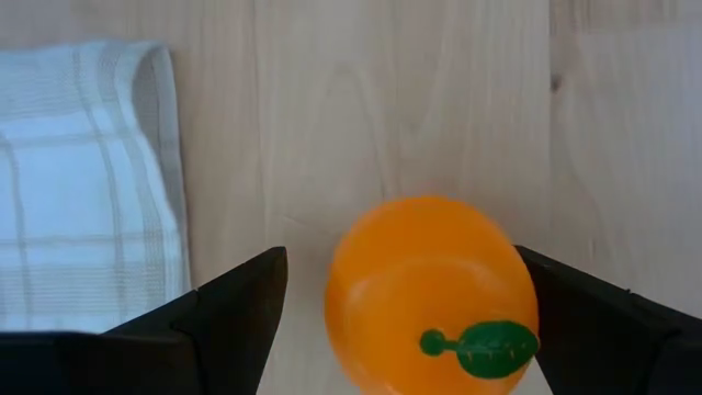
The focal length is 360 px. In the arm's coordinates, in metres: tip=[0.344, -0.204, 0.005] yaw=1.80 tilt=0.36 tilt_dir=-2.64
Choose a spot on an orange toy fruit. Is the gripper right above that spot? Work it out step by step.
Orange toy fruit: pixel (430, 295)
Where the gripper would land: (387, 263)
Offset right in the picture ≈ 0.008 m
Offset up in the picture ≈ 0.001 m
Picture right, in the arm's axes = (cos(yaw), sin(yaw)) = (cos(1.80), sin(1.80)) = (-0.227, 0.974)
Picture up, in the arm's axes = (-sin(yaw), cos(yaw)) = (-0.974, -0.227)
Move = offset right × picture right + offset up × picture up = 0.008 × (-0.227, 0.974) + 0.001 × (-0.974, -0.227) = (-0.003, 0.008) m
Goal = tip + move = (0.344, -0.204) + (-0.003, 0.008) = (0.341, -0.196) m
Length of the move = √((-0.003)² + 0.008²) = 0.009 m
Lined up (within 0.02 m)? 0.009 < 0.02, so yes
